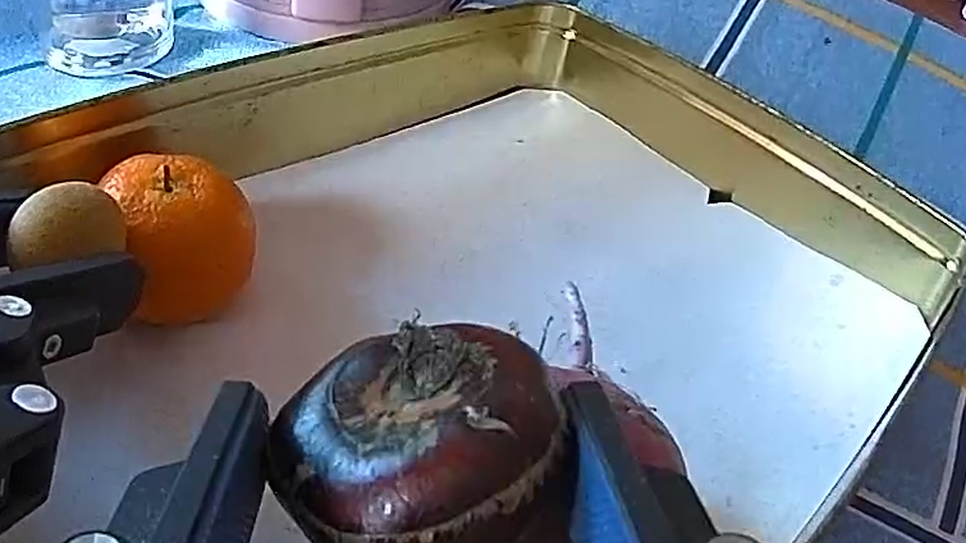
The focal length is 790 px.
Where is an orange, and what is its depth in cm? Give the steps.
Pixel: (186, 215)
Endpoints: (165, 155), (207, 318)
Apparent span = √((207 - 165)² + (318 - 155)²) = 168 px
Actual span ≈ 4.3 cm
Depth = focal length × actual span / apparent span = 790 × 4.3 / 168 = 20.2 cm
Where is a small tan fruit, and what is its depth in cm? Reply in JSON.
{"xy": [64, 222], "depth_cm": 16.0}
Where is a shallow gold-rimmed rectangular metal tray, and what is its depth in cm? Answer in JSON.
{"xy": [768, 291], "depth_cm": 23.3}
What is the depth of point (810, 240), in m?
0.250
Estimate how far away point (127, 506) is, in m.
0.085
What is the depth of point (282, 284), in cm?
22.0
